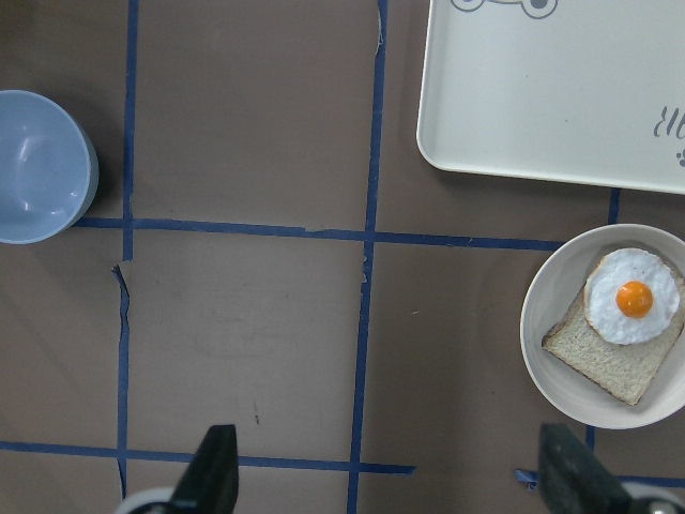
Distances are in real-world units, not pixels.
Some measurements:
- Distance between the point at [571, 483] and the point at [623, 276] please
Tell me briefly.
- Looks like 40.3 centimeters.
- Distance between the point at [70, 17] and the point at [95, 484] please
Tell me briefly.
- Looks like 47.0 centimeters.
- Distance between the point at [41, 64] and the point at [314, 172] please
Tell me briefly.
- Looks like 28.7 centimeters.
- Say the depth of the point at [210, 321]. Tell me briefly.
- 50.0 centimeters from the camera.
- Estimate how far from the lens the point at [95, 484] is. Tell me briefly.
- Looks like 51.4 centimeters.
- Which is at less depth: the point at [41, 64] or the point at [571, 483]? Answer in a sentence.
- I'd say the point at [571, 483].
